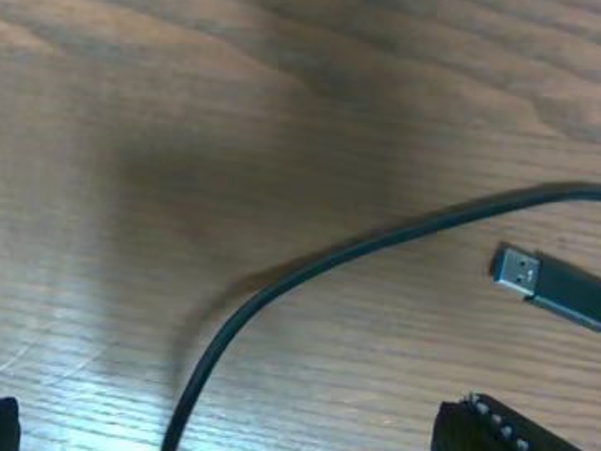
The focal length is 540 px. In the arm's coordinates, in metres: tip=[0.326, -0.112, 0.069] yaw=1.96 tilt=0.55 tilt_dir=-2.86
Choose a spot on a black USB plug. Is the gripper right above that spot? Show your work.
Black USB plug: at (573, 294)
Where the gripper would land: (208, 364)
Error right in the picture ~ 0.120 m
Error up in the picture ~ 0.023 m
Picture right, in the arm's axes = (cos(yaw), sin(yaw)) = (cos(1.96), sin(1.96)) = (-0.379, 0.925)
Picture up, in the arm's axes = (-sin(yaw), cos(yaw)) = (-0.925, -0.379)
Move = error right * picture right + error up * picture up = 0.120 * (-0.379, 0.925) + 0.023 * (-0.925, -0.379) = (-0.067, 0.102) m
Target = tip + move = (0.326, -0.112) + (-0.067, 0.102) = (0.259, -0.010) m
Distance to move = sqrt((-0.067)**2 + 0.102**2) = 0.122 m
Lined up (within 0.02 m)? 0.122 >= 0.02, so no
